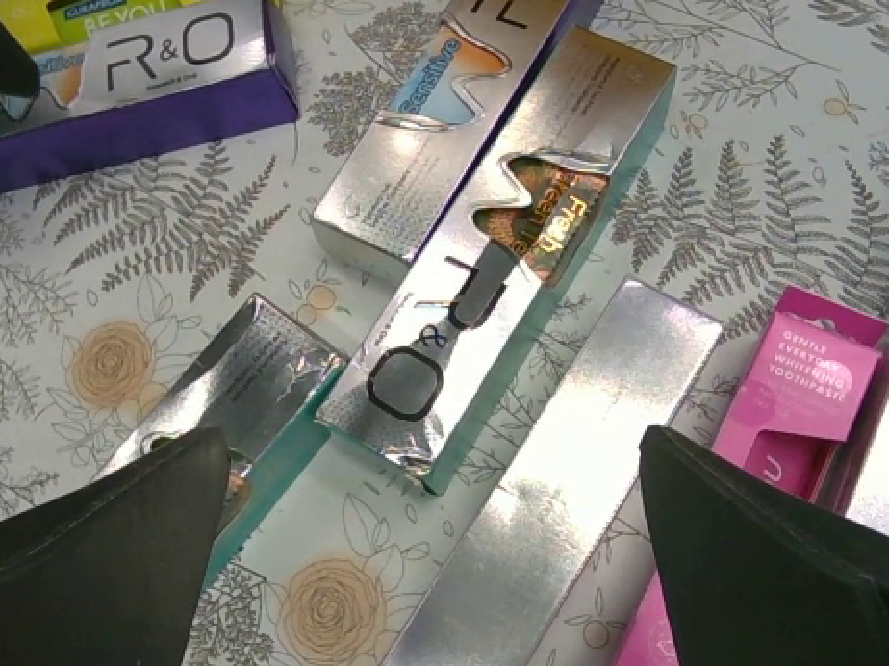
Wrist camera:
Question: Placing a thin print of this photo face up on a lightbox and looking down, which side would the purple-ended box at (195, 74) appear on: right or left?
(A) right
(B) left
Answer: (B)

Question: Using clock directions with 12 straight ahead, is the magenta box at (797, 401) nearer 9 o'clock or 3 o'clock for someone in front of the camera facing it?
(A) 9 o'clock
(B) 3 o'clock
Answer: (A)

